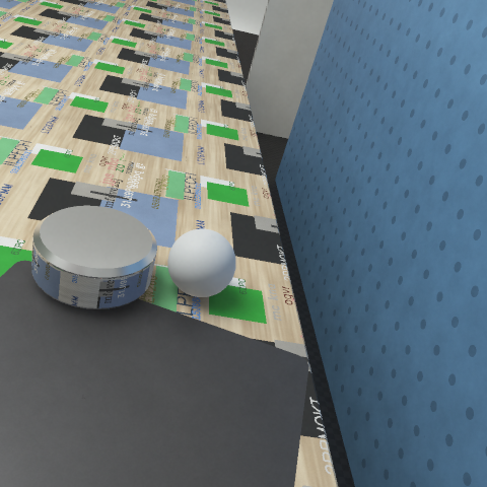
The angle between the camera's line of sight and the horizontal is 31°.
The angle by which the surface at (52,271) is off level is 89°.
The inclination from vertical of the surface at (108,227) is 90°.
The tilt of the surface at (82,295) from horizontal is 90°.
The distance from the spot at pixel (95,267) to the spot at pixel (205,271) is 2.9 inches.
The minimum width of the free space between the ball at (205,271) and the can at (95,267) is 0.4 inches.
